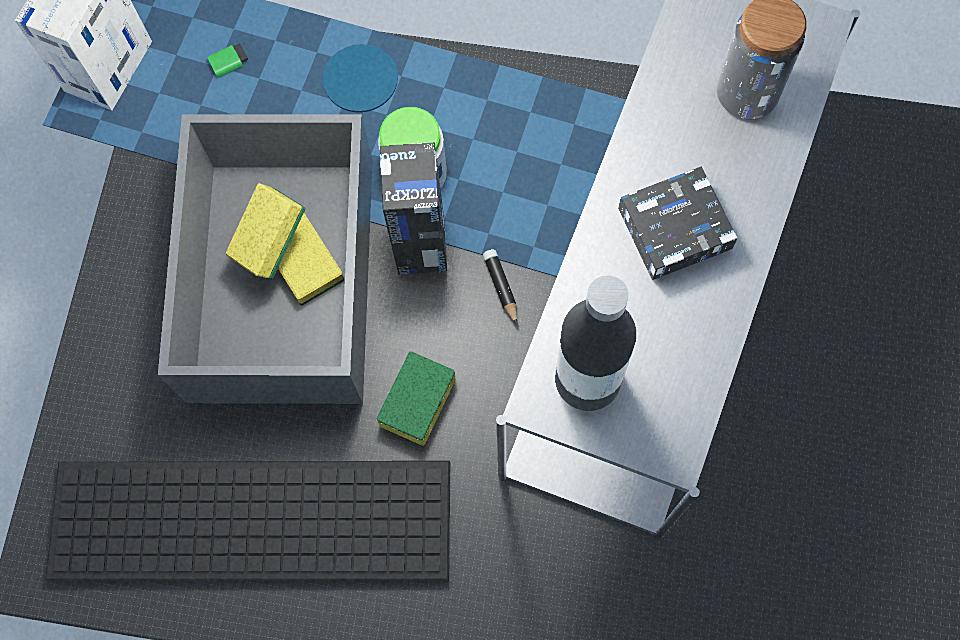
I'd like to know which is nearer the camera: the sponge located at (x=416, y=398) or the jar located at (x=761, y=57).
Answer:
I'd say the jar.
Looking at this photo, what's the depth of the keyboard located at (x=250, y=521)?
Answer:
The keyboard located at (x=250, y=521) sits about 1.34 m away.
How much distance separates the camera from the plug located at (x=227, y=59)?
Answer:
I'd say 1.51 m.
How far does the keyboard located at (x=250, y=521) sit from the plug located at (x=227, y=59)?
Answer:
Somewhere around 0.57 m.
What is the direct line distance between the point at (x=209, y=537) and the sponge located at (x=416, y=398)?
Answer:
It's about 0.27 m.
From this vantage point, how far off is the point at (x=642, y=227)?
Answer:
The point at (x=642, y=227) sits about 1.13 m away.
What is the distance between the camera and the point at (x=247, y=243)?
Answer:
The camera is 1.38 m from the point at (x=247, y=243).
